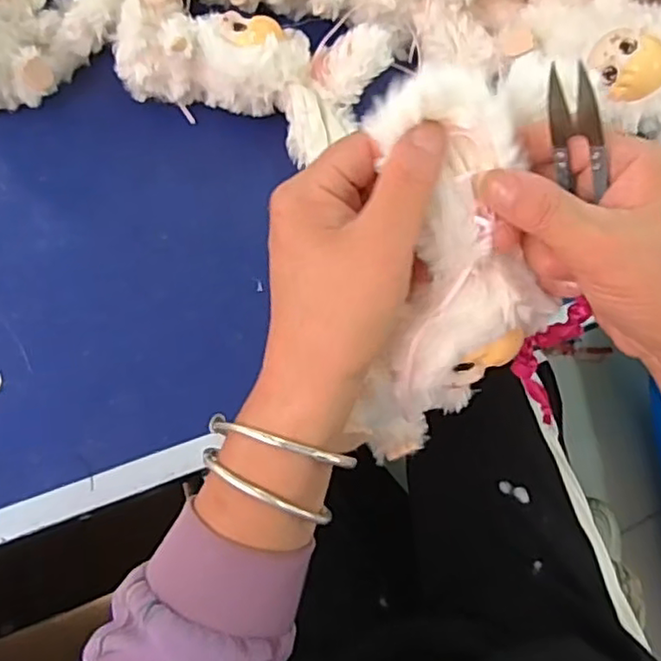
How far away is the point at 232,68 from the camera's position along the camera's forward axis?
454 mm

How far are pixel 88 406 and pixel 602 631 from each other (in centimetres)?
38.6

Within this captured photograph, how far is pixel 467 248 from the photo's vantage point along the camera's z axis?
0.285 m

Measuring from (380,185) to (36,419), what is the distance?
10.97 inches

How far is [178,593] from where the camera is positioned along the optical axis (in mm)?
285

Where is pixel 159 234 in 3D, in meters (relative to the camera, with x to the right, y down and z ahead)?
(-0.127, -0.072, 0.462)

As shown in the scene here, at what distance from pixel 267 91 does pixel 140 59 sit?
0.100 m

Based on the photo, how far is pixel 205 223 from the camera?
0.466m

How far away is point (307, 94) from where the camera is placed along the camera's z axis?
1.563 feet

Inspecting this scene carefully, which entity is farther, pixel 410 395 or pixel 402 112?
pixel 410 395

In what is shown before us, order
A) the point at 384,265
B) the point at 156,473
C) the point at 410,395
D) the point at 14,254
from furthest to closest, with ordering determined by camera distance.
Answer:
the point at 14,254 > the point at 156,473 > the point at 410,395 > the point at 384,265

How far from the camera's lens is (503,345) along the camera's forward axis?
315 mm

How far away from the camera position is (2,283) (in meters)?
0.440

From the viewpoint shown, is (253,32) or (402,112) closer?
(402,112)

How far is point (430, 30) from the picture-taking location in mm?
515

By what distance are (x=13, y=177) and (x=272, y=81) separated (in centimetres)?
21.7

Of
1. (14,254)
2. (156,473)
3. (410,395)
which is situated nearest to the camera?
(410,395)

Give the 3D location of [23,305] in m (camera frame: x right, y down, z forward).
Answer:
(-0.213, -0.018, 0.433)

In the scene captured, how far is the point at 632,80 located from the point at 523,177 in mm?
275

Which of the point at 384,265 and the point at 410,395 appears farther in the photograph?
the point at 410,395

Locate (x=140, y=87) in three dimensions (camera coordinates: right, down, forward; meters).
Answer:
(-0.148, -0.190, 0.475)

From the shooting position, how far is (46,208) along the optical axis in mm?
469

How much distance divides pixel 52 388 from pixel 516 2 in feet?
1.586
